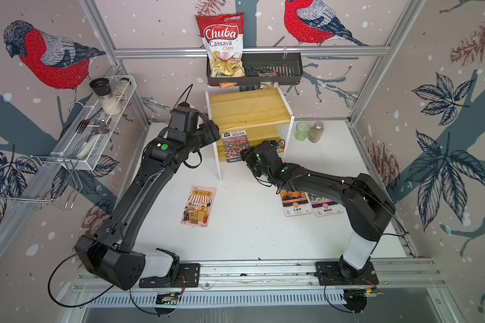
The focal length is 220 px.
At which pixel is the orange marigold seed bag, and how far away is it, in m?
(295, 203), 0.921 m
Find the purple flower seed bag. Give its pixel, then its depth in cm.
(324, 207), 90.1 cm
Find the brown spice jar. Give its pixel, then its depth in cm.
(315, 132), 107.3 cm
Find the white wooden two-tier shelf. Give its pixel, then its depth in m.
(266, 114), 0.792 m
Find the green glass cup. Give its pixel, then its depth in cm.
(302, 129), 113.9 cm
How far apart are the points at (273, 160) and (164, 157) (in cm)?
35.0
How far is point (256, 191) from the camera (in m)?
0.954
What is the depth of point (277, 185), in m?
0.672
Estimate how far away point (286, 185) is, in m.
0.658
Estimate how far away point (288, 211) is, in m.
0.893
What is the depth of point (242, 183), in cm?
97.5
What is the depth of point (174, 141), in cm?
54.3
